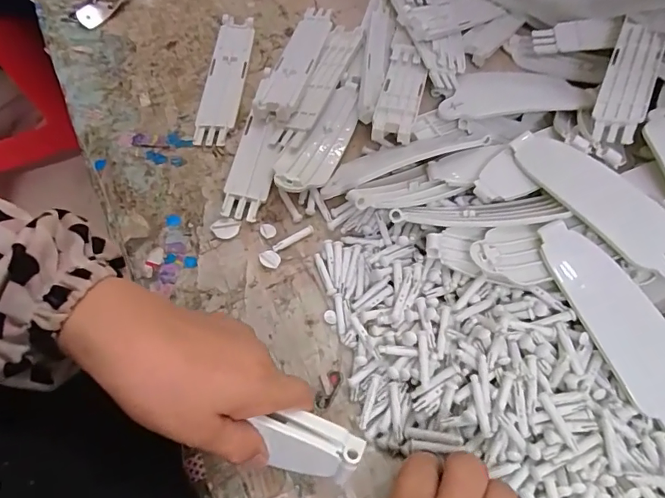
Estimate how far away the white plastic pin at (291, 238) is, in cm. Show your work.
Endpoints: (273, 250), (313, 228)
True span ≈ 3.9 cm
Span in pixels = √((313 − 273)² + (250 − 228)²) = 46 px
Focal length ≈ 460 px
Depth = focal length × true span / span in pixels = 460 × 3.9 / 46 = 39.0 cm
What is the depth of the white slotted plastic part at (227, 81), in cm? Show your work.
Endpoints: (248, 18), (215, 146)
True span ≈ 13.8 cm
Span in pixels = √((248 − 215)² + (146 − 18)²) = 132 px
Depth = focal length × true span / span in pixels = 460 × 13.8 / 132 = 48.1 cm
